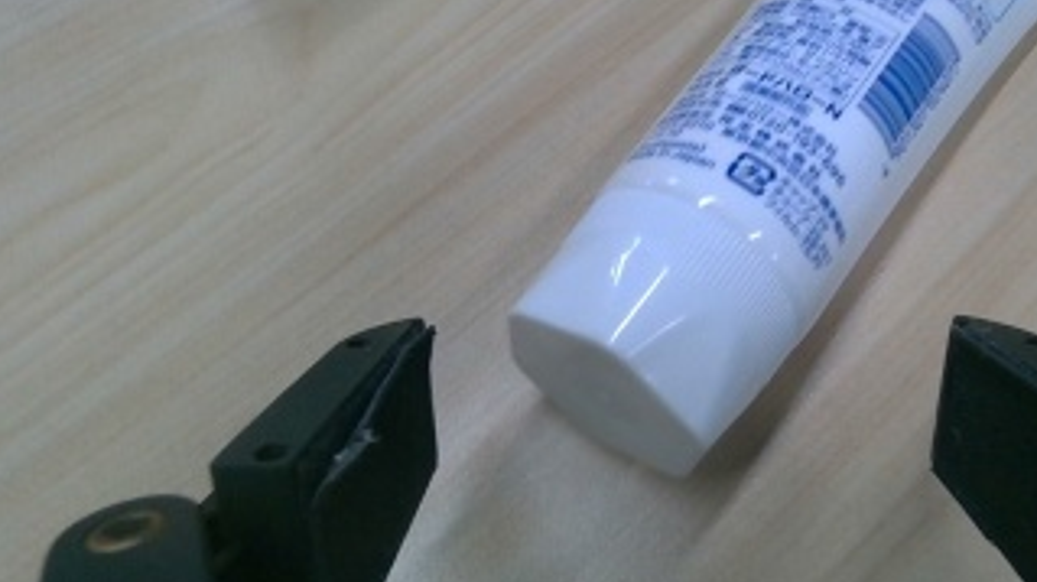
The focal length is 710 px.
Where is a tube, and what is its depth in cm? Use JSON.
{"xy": [791, 170], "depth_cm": 10.2}
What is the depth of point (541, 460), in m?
0.123
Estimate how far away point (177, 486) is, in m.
0.120
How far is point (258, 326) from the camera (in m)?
0.132
